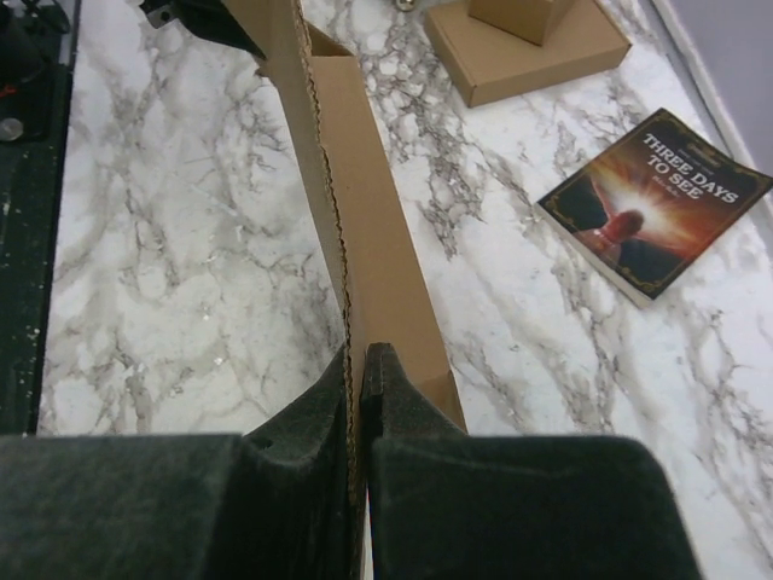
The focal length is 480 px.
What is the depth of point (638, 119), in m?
0.54
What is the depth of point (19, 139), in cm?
49.7
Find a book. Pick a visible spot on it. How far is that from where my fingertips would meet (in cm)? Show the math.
Where the fingertips would meet: at (366, 350), depth: about 14.9 cm
Book: at (645, 208), depth: about 48.0 cm
Ahead = object depth - fingertip depth = 48.0 - 14.9 = 33.1 cm
Right of the fingertips: about 26.8 cm
Down from the fingertips: about -10.3 cm
Straight-line distance = sqrt(ahead^2 + right^2 + down^2) = sqrt(33.1^2 + 26.8^2 + (-10.3)^2) = 43.8 cm
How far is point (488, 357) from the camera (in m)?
0.43
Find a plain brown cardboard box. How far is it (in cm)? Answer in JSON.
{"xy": [492, 65], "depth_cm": 52.0}
